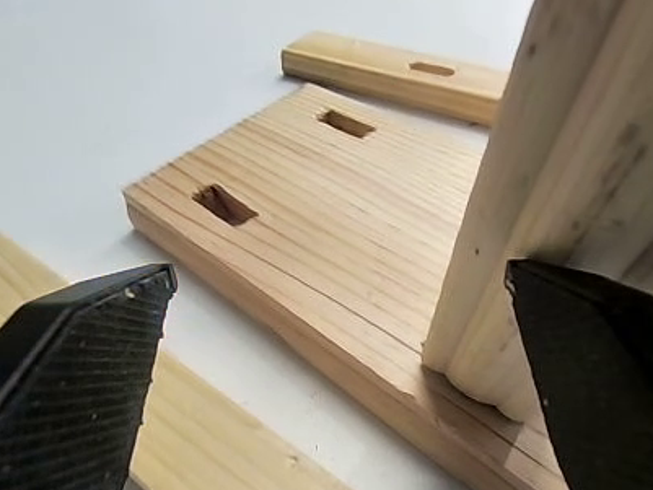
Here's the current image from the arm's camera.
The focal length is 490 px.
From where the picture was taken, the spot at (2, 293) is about 20 cm away.
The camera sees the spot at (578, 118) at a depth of 7 cm.
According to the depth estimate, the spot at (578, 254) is 8 cm from the camera.
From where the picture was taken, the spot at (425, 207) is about 21 cm away.
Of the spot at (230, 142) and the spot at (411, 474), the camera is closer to the spot at (411, 474).
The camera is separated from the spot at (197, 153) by 26 cm.
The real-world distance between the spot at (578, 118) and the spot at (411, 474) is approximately 13 cm.
